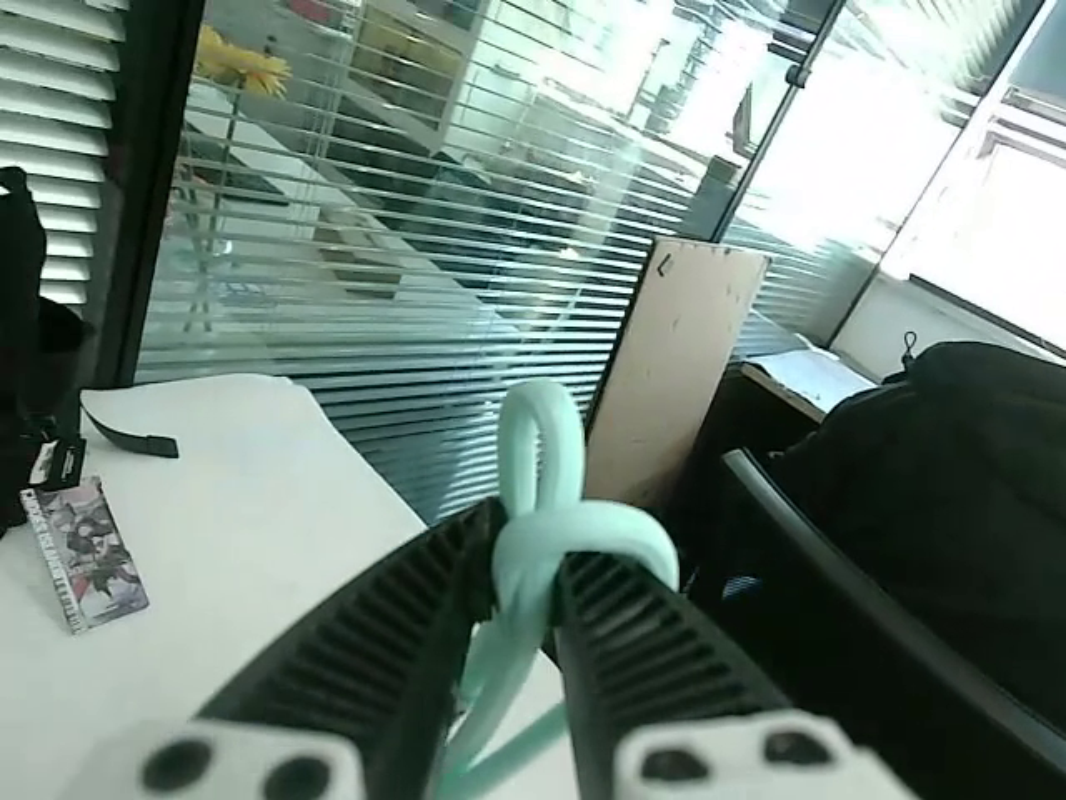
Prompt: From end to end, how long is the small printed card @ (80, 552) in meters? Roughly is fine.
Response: roughly 0.09 m

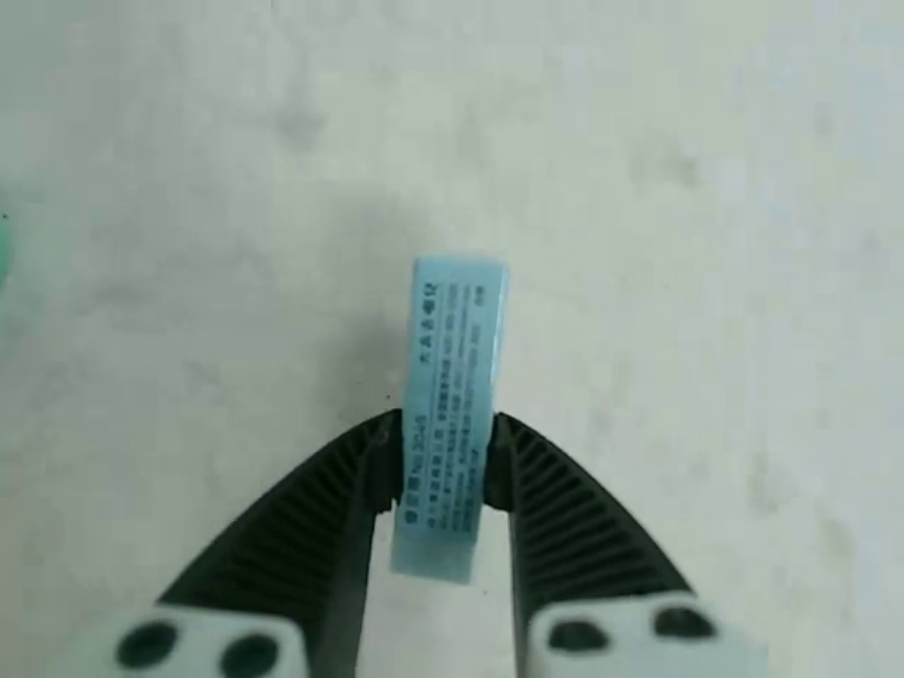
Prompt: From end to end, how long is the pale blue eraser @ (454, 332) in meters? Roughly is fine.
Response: roughly 0.06 m

